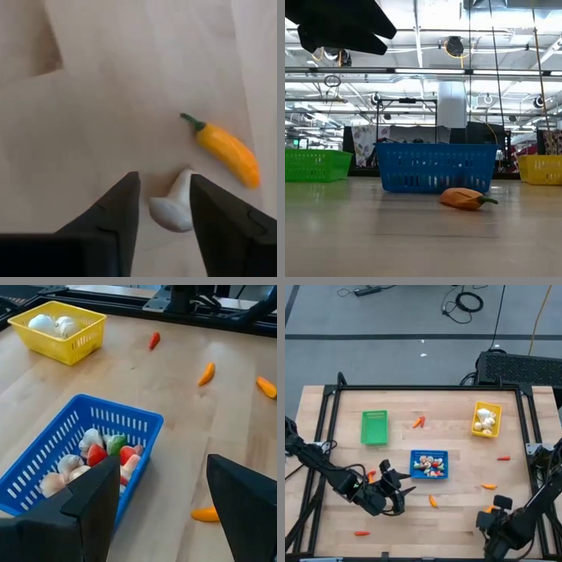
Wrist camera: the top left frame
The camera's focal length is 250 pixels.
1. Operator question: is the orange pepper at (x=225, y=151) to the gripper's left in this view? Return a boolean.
False
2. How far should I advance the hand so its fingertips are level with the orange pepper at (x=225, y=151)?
Roughly 3.3 cm.
